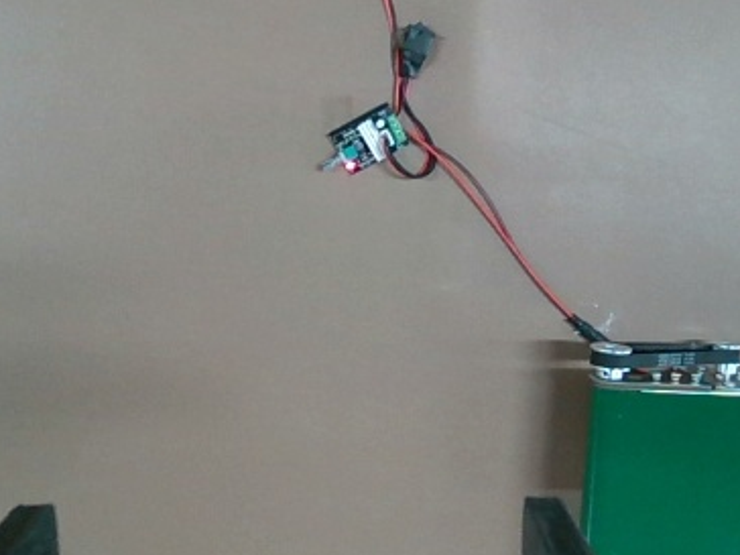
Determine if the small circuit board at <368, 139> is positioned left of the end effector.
No
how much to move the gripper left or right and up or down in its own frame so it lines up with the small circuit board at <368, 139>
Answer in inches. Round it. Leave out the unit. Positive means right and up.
[1, 3]
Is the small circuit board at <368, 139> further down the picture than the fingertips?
No
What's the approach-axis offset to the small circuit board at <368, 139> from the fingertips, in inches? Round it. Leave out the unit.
16
